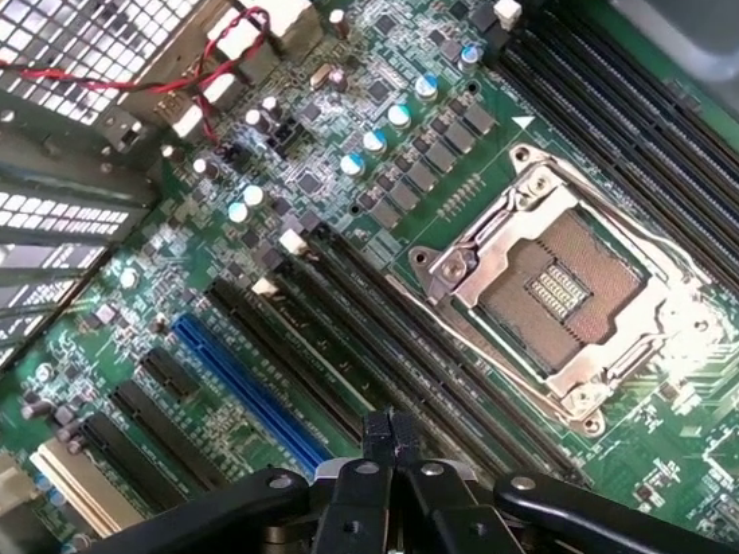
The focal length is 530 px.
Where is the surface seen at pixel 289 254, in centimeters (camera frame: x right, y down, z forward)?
(-3.2, -0.9, 21.1)

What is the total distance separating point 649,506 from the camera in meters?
0.208

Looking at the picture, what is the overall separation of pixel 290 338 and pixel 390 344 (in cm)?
4.1

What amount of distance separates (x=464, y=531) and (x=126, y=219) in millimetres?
182

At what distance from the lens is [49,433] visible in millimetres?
227

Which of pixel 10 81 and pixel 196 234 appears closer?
pixel 10 81

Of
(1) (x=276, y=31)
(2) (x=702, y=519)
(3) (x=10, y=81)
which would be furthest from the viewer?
(2) (x=702, y=519)

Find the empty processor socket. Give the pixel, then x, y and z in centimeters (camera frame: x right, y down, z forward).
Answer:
[566, 287], at (7.6, 0.4, 20.8)

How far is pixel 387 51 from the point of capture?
0.212 m

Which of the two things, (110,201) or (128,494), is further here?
(128,494)

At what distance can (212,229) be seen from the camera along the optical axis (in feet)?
0.722

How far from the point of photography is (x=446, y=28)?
20.9cm

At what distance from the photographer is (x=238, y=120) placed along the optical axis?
8.54 inches

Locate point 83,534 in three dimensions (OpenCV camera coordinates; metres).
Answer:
(-0.126, 0.114, 0.226)

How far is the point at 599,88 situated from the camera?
20.2 centimetres

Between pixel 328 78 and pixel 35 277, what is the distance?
0.137 meters

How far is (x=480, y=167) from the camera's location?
21.0 cm

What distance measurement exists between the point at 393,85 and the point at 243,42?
2.36 inches
